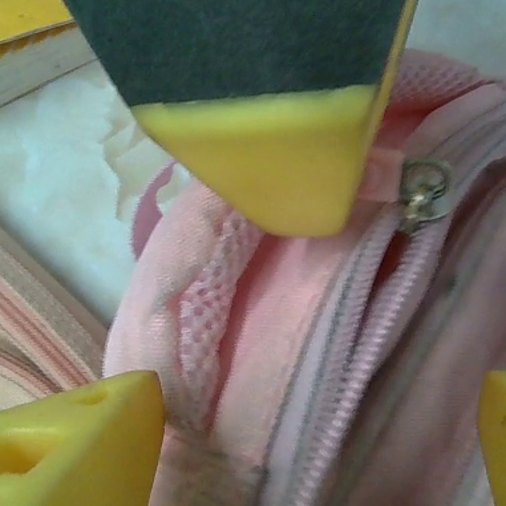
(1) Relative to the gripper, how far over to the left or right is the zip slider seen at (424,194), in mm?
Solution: 20 mm to the right
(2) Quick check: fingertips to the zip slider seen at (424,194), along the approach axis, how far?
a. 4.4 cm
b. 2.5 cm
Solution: b.
